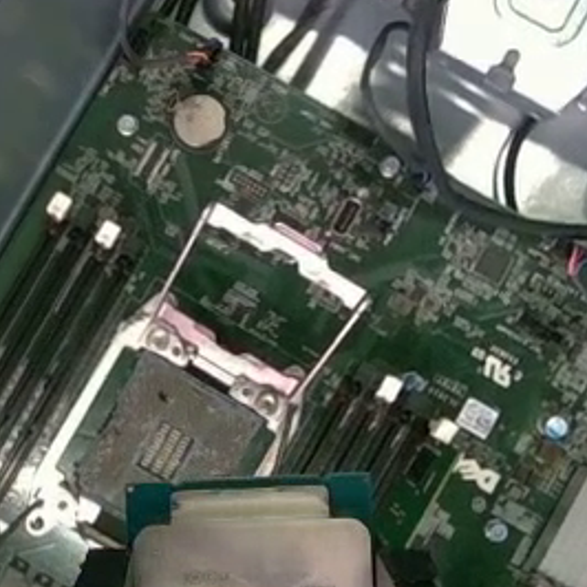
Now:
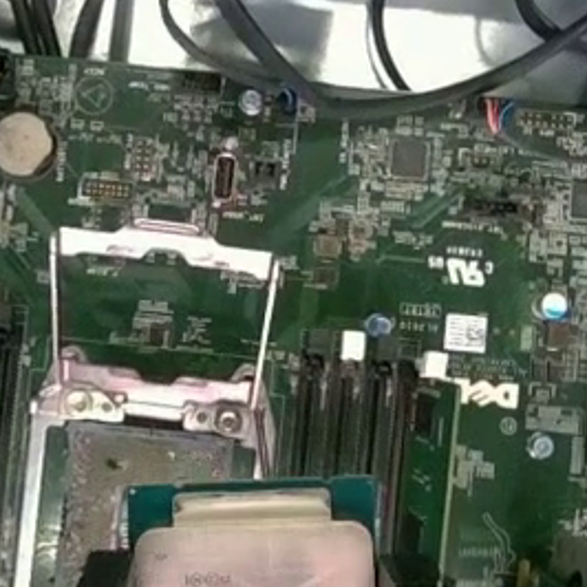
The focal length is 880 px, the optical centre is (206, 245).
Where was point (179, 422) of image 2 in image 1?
[228, 388]
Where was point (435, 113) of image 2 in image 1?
[529, 238]
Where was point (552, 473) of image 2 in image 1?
[496, 556]
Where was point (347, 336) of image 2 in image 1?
[388, 379]
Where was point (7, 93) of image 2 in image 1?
[206, 77]
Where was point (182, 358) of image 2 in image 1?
[250, 339]
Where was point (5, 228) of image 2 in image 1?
[157, 180]
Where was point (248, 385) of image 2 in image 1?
[295, 382]
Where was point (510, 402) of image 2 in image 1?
[488, 487]
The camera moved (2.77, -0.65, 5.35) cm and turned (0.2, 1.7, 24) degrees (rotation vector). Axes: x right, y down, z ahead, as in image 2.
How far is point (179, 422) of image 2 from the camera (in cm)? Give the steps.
In image 1: (228, 388)
Lens distortion: small
Corrected for the turn = (228, 388) rotated by (-0.2, -1.7, -24) degrees = (259, 375)
Parallax in x = 259 − 179 = 80 px
Pixels from centre = 259 − 206 = 53 px
Depth = (focal length × move right − pixels from centre × move ahead) / parallax = (880 × 2.77 − 53 × 5.35) / 80 = (2437.6 − 283.55) / 80 = 2154.05 / 80 = 26.9 cm
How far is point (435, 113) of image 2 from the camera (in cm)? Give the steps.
In image 1: (529, 238)
Lens distortion: small
Corrected for the turn = (529, 238) rotated by (-0.2, -1.7, -24) degrees = (471, 117)
Parallax in x = 471 − 435 = 36 px
Pixels from centre = 471 − 206 = 265 px
Depth = (focal length × move right − pixels from centre × move ahead) / parallax = (880 × 2.77 − 265 × 5.35) / 36 = (2437.6 − 1417.75) / 36 = 1019.85 / 36 = 28.3 cm
